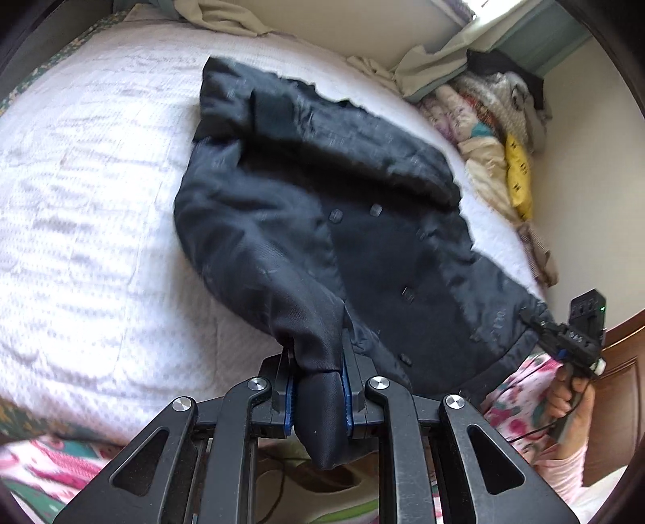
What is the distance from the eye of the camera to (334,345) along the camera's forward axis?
0.095 metres

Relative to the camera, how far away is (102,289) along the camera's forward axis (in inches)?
5.77

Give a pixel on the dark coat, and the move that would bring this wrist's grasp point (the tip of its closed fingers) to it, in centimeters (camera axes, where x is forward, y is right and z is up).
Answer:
(323, 210), offset (12.4, 0.9, 10.2)

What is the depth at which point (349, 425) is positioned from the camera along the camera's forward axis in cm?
6.7

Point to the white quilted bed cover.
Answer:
[92,210]

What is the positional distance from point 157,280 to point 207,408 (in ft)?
0.468

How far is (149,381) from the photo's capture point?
0.459ft

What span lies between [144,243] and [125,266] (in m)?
0.027

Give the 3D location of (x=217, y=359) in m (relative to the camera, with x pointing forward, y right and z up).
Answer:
(0.171, -0.074, -0.065)

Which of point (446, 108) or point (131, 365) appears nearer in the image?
point (131, 365)

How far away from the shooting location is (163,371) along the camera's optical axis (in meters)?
0.148

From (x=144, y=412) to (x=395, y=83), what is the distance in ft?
3.941

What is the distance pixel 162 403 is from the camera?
0.138m

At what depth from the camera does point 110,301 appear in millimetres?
147

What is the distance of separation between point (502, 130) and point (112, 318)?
1214 millimetres

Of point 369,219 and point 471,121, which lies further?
point 471,121

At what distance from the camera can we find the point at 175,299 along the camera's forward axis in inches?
6.87

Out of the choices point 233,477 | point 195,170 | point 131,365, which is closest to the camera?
point 233,477

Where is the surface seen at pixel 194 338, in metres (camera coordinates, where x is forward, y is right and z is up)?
(0.170, -0.093, -0.049)
